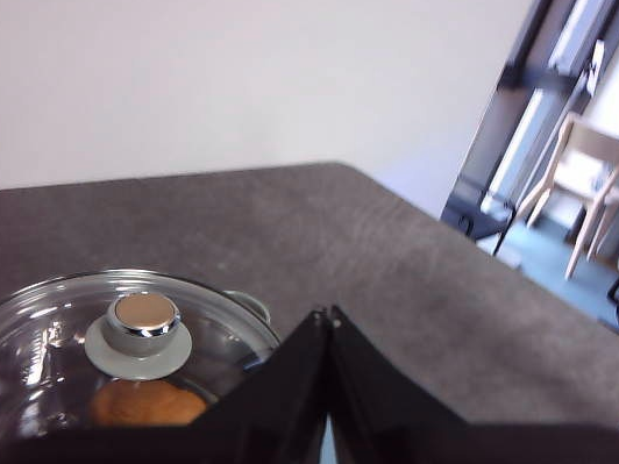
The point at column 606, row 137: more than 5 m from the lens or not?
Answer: no
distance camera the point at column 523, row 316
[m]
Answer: 0.882 m
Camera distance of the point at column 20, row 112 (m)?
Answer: 0.758 m
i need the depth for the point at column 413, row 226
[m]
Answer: 1.087 m
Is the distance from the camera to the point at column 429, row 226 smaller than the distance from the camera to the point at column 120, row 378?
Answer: no
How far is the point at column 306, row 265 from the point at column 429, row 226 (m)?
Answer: 0.383 m
